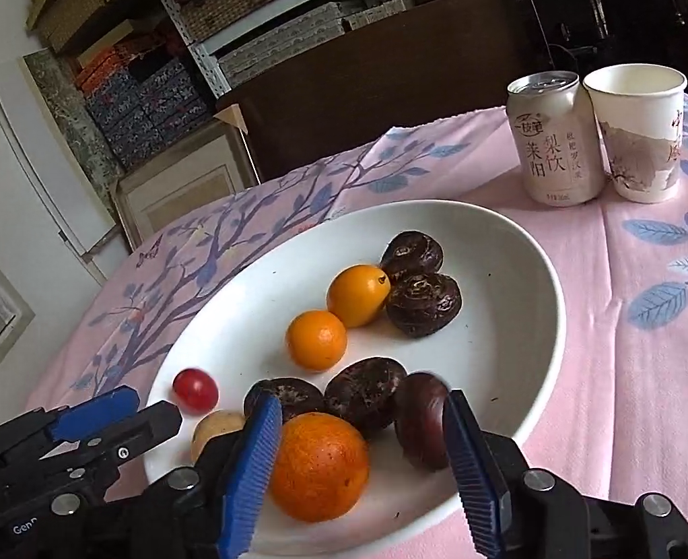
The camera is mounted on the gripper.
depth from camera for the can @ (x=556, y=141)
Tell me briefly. The camera sees the can @ (x=556, y=141) at a depth of 24.1 cm.
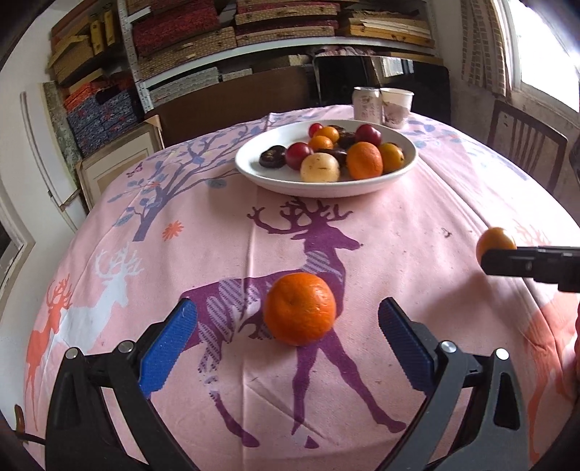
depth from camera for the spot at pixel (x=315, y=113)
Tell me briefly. The camera sees the spot at pixel (x=315, y=113) at a depth of 53.5 cm.
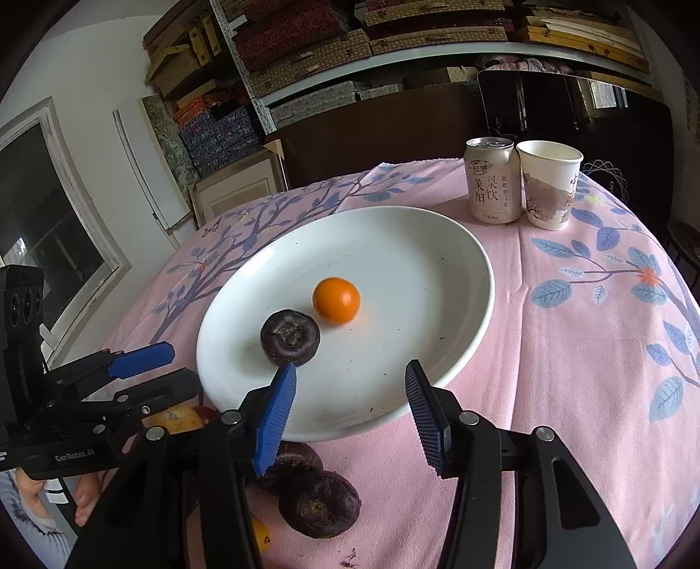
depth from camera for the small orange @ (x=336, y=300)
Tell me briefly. The camera sees the small orange @ (x=336, y=300) at a depth of 20.2 cm.
